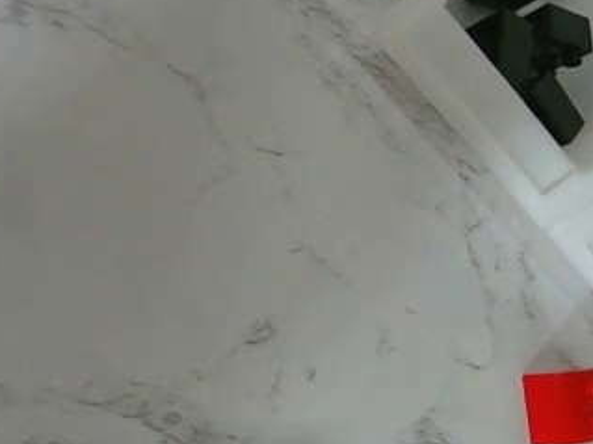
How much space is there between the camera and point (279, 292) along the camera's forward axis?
27.6 centimetres

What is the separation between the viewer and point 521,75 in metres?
0.327

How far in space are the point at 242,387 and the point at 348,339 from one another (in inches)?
1.99

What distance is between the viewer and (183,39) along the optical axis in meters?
0.276

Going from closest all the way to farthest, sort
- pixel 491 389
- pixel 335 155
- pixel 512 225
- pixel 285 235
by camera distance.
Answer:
1. pixel 285 235
2. pixel 335 155
3. pixel 491 389
4. pixel 512 225

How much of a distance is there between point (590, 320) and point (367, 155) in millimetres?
154

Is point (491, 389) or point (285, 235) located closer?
point (285, 235)

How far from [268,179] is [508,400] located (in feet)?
0.494

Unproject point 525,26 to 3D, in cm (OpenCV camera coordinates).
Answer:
(10.6, -9.1, 33.5)

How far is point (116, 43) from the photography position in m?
0.261

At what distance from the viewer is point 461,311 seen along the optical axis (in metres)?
0.324

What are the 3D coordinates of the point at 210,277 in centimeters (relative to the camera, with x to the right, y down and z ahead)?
(-3.1, 2.0, 26.2)

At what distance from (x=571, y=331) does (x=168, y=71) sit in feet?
0.767

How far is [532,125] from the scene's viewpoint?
0.308 m

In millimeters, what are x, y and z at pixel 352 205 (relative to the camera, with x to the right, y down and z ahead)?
(23, -7, 303)

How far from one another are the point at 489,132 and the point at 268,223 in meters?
0.104

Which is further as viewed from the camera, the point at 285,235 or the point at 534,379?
the point at 534,379

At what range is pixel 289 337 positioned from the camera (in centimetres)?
27.5

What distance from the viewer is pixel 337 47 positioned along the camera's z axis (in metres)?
0.316

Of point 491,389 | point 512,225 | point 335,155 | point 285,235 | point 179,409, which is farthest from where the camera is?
point 512,225

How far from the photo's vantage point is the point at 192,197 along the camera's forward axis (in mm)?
265

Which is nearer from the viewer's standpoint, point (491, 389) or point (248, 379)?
point (248, 379)

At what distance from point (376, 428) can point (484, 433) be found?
0.059 metres
